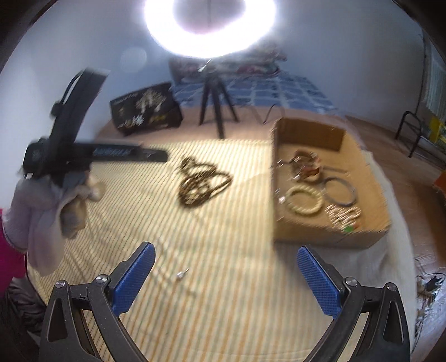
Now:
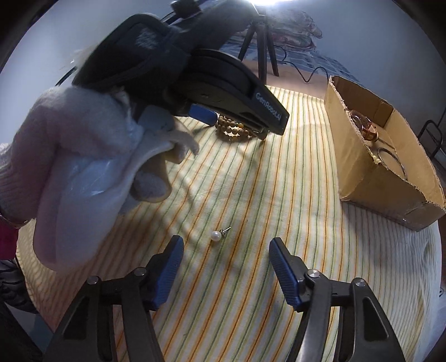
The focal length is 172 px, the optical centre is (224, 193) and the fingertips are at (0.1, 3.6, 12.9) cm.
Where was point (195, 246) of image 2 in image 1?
[168, 281]
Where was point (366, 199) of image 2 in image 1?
[292, 238]
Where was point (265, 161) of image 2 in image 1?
[213, 219]
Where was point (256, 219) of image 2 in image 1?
[204, 262]
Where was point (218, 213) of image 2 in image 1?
[181, 260]
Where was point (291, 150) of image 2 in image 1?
[234, 206]
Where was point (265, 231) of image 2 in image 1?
[210, 269]
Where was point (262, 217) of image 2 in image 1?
[208, 261]
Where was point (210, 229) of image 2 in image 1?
[177, 271]
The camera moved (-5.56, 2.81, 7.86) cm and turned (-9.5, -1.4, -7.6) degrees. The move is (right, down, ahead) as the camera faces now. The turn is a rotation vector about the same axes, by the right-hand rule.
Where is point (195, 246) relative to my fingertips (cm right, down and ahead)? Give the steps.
Match in image 1: (168, 281)
Lens distortion: too large to triangulate
Depth by eye ≈ 12.7 cm
Right of the camera ≈ -2.2 cm
Down from the camera ≈ 4.1 cm
From the fingertips = (right, down, depth) − fingertips = (-2.2, 4.1, 12.7) − (0.1, 3.6, 12.9) = (-2.3, 0.5, -0.2) cm
Between the fingers? maybe
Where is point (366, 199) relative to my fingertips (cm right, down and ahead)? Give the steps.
Match in image 1: (292, 238)
Lens distortion: too large to triangulate
Depth by eye ≈ 12.3 cm
Right of the camera ≈ 13.7 cm
Down from the camera ≈ 0.6 cm
From the fingertips = (right, down, depth) − fingertips = (13.7, 0.6, 12.3) − (0.1, 3.6, 12.9) = (13.6, -3.0, -0.6) cm
Between the fingers? no
